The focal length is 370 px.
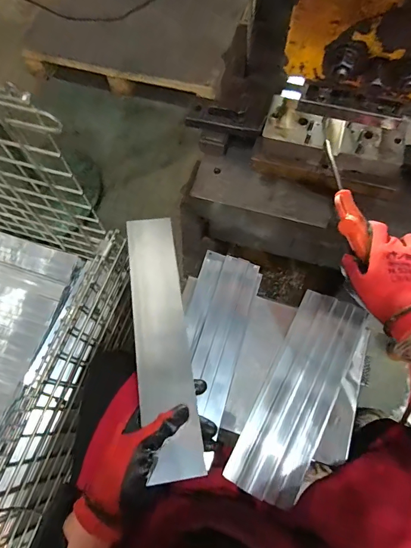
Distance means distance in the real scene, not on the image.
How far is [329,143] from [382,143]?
0.072m

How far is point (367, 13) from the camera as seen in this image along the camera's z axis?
0.994 ft

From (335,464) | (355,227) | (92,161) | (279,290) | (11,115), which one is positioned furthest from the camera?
(92,161)

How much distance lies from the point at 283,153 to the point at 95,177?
1018 millimetres

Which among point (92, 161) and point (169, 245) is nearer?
point (169, 245)

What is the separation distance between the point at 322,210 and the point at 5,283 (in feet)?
3.437

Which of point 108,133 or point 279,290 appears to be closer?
point 279,290

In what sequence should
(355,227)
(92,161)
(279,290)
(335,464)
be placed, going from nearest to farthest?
1. (355,227)
2. (335,464)
3. (279,290)
4. (92,161)

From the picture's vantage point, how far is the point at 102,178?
4.591 feet

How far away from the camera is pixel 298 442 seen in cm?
56.1

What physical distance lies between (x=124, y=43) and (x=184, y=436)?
4.980 ft

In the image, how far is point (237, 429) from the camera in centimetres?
58.5

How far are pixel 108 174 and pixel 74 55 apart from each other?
547mm

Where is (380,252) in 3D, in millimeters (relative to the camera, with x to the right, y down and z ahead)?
(193, -24, 408)

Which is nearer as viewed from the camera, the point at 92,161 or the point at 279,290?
the point at 279,290

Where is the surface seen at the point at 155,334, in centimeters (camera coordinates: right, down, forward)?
(-6.1, 7.3, 45.1)

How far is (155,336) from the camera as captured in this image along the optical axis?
1.477ft

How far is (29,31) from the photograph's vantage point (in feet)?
5.349

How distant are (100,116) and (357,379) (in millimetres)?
1305

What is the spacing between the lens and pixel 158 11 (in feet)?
4.473

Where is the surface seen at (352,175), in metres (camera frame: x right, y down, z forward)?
(0.207, -0.138, 0.522)

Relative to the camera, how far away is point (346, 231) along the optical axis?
43.7cm

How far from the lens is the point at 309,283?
3.690 ft
